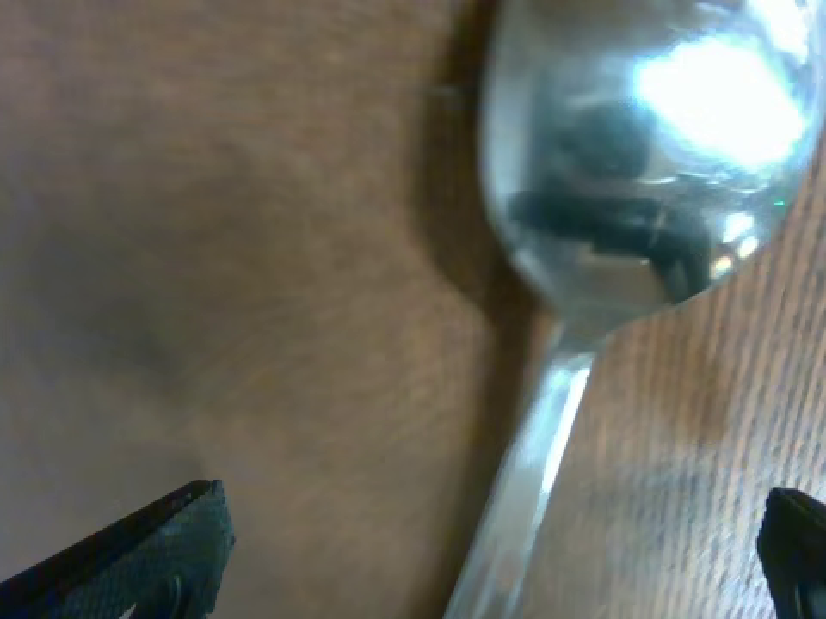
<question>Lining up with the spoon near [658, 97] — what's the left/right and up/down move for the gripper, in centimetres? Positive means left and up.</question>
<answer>[-2.2, 6.6]</answer>
